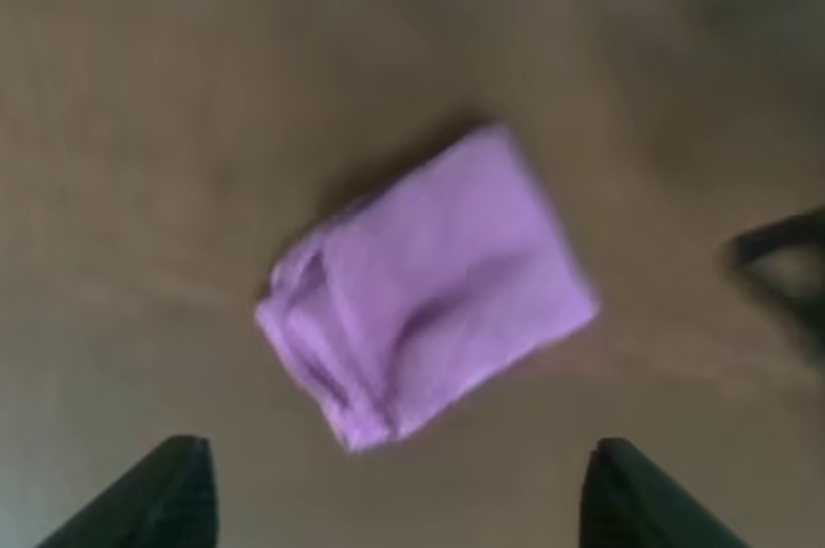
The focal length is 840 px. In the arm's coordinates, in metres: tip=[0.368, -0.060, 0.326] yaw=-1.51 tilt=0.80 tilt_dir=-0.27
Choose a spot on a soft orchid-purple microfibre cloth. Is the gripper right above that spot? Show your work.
Soft orchid-purple microfibre cloth: at (431, 285)
Where the gripper would land: (164, 441)
Gap right in the image ≈ 0.121 m
Gap up in the image ≈ 0.077 m
Image right, in the arm's axes = (cos(yaw), sin(yaw)) = (cos(-1.51), sin(-1.51)) = (0.061, -0.998)
Image up, in the arm's axes = (-sin(yaw), cos(yaw)) = (0.998, 0.061)
Move = gap right × image right + gap up × image up = 0.121 × (0.061, -0.998) + 0.077 × (0.998, 0.061) = (0.084, -0.116) m
Target = tip + move = (0.368, -0.060) + (0.084, -0.116) = (0.452, -0.176) m
Distance to move = √(0.084² + (-0.116)²) = 0.143 m
Lined up (within 0.02 m)? 0.143 ≥ 0.02, so no
